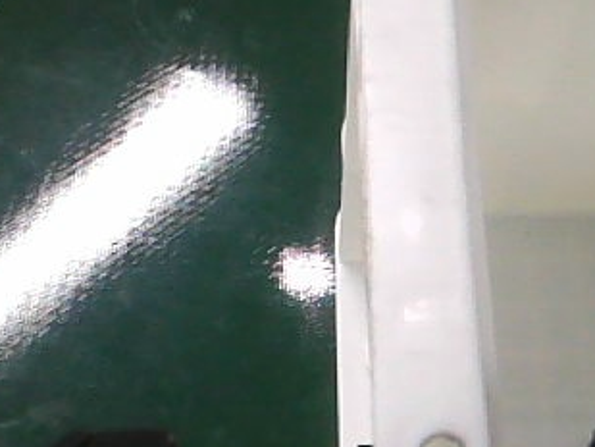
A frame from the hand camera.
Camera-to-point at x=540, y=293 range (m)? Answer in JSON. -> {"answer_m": 0.347}
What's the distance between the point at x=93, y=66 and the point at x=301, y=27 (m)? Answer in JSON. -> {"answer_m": 0.087}
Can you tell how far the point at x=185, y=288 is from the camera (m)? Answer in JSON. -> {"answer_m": 0.364}
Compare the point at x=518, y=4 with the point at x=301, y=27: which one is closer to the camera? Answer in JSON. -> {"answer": "point at x=518, y=4"}
